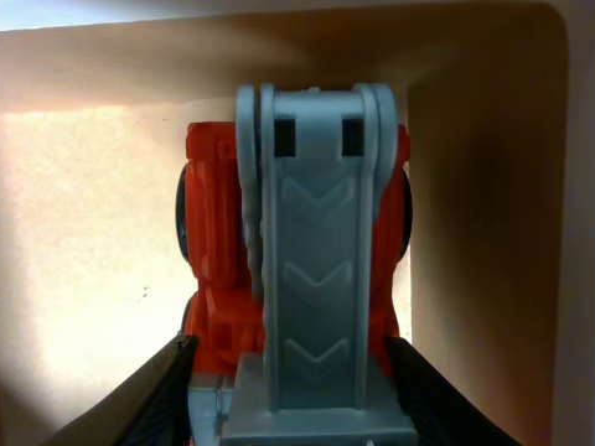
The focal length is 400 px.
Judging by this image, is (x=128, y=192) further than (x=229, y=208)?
Yes

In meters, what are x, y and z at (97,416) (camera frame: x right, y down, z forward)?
(-0.032, 0.031, 0.062)

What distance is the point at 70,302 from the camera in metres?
0.166

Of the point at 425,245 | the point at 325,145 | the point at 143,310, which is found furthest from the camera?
the point at 143,310

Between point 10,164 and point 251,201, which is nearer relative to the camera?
point 251,201

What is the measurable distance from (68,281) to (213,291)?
0.107 metres

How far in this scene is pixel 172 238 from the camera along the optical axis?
0.160 meters

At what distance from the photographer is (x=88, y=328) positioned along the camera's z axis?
0.550 feet

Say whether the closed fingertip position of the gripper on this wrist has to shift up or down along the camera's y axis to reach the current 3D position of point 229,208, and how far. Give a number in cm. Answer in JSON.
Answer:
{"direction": "up", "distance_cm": 3.8}

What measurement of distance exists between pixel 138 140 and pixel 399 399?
12.9cm

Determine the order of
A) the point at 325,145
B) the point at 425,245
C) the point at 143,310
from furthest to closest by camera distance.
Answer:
the point at 143,310, the point at 425,245, the point at 325,145

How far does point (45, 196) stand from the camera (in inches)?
6.22

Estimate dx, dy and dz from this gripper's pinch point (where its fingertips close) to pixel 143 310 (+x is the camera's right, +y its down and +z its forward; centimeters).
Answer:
(-6.2, 0.2, 7.1)

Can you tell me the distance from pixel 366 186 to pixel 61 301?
0.152 m

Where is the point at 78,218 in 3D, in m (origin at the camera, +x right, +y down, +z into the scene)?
(-0.088, -0.002, 0.159)

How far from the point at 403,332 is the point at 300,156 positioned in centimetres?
12.1

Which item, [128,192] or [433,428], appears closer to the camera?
[433,428]

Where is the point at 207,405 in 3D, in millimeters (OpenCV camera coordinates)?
(-18, 37, 81)

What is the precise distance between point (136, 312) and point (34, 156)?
7.5cm

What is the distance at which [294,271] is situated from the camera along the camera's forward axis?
7.1cm

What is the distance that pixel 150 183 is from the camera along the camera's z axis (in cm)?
15.7

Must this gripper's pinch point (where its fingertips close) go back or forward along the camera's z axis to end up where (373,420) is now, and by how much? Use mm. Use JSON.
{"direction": "back", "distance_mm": 26}

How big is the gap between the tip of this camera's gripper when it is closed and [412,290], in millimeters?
82

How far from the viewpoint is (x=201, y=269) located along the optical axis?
0.303 feet

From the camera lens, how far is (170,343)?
0.294 feet

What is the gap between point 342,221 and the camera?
2.78 inches

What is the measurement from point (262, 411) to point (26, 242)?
14.0 cm
